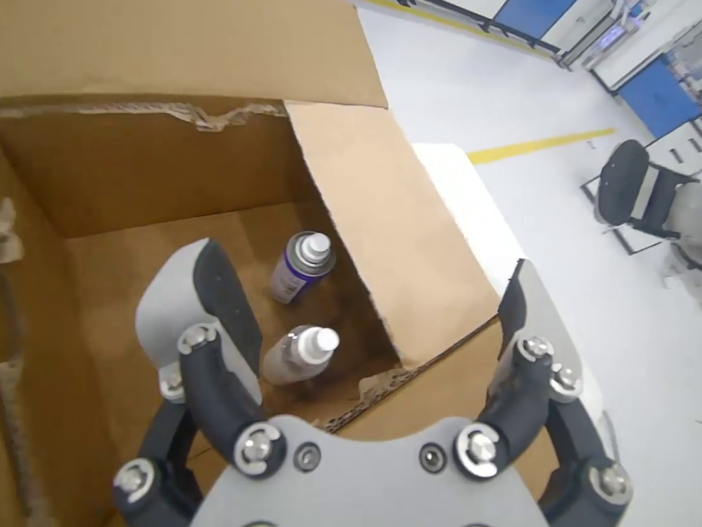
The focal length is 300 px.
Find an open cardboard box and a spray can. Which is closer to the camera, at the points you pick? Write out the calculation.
Open cardboard box: at (119, 165), depth ≈ 22.0 cm
Spray can: at (305, 265), depth ≈ 25.8 cm
Comparison: 22.0 < 25.8
Closer: open cardboard box
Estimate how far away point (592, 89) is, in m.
4.17
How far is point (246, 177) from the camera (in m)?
0.30
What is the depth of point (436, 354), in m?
0.21
